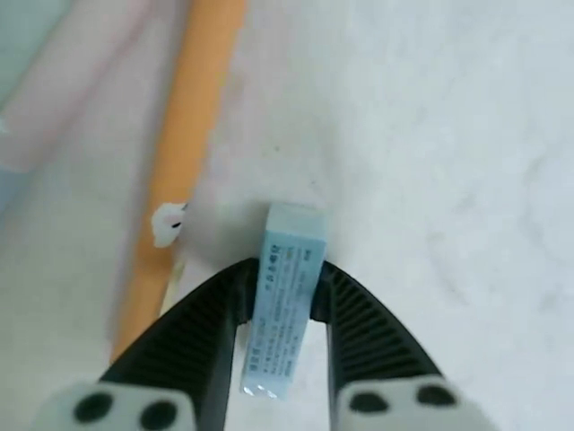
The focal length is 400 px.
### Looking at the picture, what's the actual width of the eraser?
~1.8 centimeters

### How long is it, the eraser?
~6.9 centimeters

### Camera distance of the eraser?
~12.5 centimeters

